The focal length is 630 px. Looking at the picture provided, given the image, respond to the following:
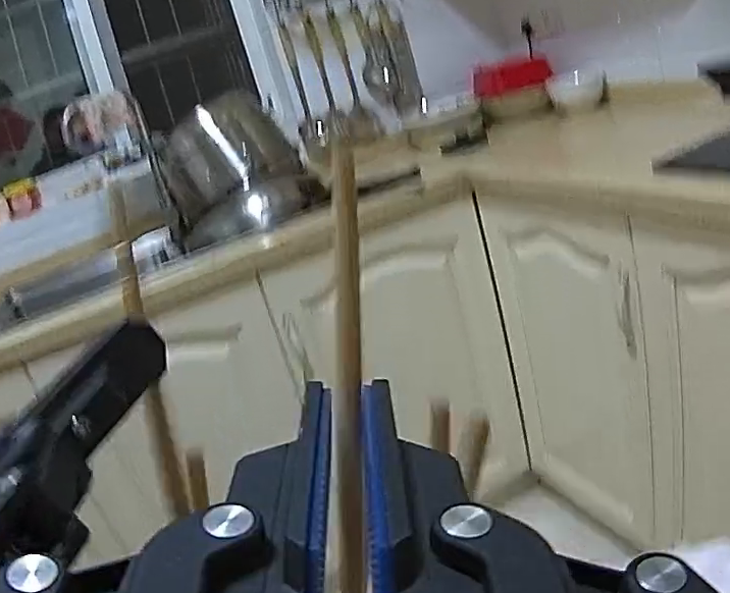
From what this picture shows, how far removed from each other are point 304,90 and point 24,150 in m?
0.760

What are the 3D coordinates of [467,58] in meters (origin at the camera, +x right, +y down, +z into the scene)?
(0.302, -0.688, 1.726)

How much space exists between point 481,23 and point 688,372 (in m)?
1.293

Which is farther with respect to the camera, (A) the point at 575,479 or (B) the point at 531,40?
(B) the point at 531,40

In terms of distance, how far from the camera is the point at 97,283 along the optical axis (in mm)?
1190

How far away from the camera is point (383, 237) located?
3.696 feet

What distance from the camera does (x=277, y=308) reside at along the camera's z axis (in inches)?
42.41

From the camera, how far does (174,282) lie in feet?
3.289

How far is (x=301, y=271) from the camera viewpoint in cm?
108.1

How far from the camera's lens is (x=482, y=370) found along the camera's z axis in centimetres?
127.3

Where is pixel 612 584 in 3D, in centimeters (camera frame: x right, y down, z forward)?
(3.2, 3.8, 7.2)

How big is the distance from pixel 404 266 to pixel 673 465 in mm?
593

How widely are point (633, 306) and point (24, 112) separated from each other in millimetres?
1470

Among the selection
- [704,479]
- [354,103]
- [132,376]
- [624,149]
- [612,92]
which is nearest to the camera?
[132,376]

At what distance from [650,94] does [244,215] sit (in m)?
0.968

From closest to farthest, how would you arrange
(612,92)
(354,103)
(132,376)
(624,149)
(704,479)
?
1. (132,376)
2. (704,479)
3. (624,149)
4. (612,92)
5. (354,103)

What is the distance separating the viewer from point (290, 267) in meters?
1.072

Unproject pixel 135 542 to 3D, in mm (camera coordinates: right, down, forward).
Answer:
(-426, 472, 1070)

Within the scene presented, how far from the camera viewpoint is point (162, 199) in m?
1.412

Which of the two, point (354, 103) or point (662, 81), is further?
point (354, 103)

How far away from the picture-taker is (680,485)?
90.1 centimetres

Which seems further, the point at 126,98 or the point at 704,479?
the point at 126,98

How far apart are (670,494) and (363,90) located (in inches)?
48.78
